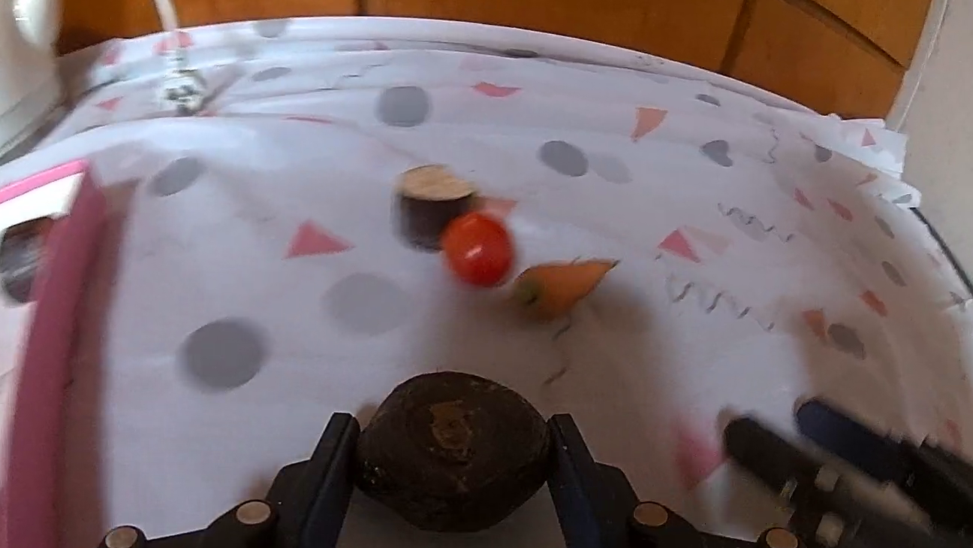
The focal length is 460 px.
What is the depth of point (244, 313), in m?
0.151
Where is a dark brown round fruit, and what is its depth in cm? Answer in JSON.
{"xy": [455, 451], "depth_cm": 10.1}
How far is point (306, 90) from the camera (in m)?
0.281
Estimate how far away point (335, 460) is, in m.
0.095
